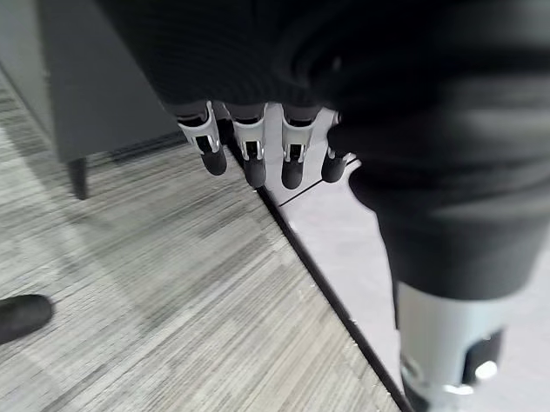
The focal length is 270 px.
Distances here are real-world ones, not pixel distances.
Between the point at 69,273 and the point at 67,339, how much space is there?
0.127 metres

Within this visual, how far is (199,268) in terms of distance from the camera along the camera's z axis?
2.319 feet

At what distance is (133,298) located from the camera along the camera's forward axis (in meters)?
0.600

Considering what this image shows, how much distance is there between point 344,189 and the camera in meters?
0.695

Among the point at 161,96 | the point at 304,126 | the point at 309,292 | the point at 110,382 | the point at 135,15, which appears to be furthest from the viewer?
the point at 309,292

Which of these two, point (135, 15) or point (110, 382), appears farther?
point (110, 382)

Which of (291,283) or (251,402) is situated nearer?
(251,402)

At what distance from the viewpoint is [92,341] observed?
0.535 m

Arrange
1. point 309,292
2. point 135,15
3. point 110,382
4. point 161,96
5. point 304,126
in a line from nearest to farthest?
point 135,15
point 161,96
point 304,126
point 110,382
point 309,292

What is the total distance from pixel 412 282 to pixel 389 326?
811 mm

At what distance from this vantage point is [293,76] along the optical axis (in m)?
0.071

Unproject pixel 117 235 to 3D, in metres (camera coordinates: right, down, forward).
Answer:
(-0.358, 0.069, 0.627)

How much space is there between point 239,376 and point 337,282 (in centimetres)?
38.1

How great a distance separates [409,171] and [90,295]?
673mm

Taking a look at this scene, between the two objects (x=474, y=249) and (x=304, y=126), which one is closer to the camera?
(x=474, y=249)

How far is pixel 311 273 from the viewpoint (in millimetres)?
899

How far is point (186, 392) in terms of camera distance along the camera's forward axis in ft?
1.937

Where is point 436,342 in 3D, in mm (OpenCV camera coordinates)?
(53, 45, 85)

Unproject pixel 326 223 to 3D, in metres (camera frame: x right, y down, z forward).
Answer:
(0.149, 0.052, 0.773)

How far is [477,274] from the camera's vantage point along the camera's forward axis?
70 millimetres

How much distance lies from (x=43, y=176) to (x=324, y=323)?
2.741ft

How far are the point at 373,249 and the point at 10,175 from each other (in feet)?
2.691

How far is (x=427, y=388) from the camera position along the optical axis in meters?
0.093
